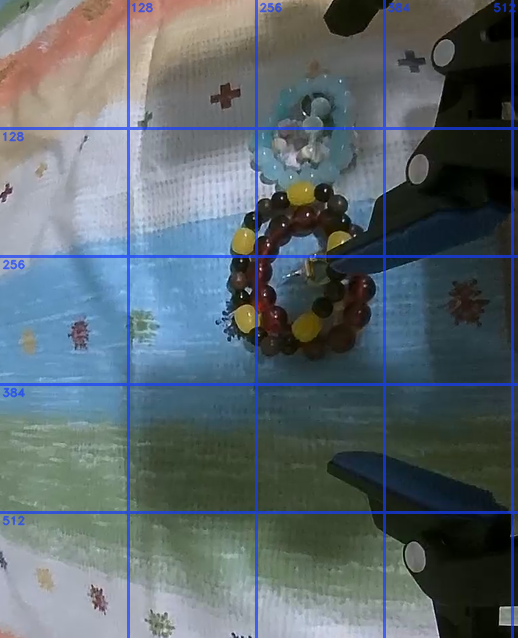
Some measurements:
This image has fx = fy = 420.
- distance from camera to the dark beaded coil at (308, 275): 20.8 centimetres
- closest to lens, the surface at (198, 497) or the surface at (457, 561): the surface at (457, 561)
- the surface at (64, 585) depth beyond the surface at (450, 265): 5.6 centimetres
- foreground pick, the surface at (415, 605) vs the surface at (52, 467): the surface at (415, 605)
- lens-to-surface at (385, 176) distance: 20.0 centimetres
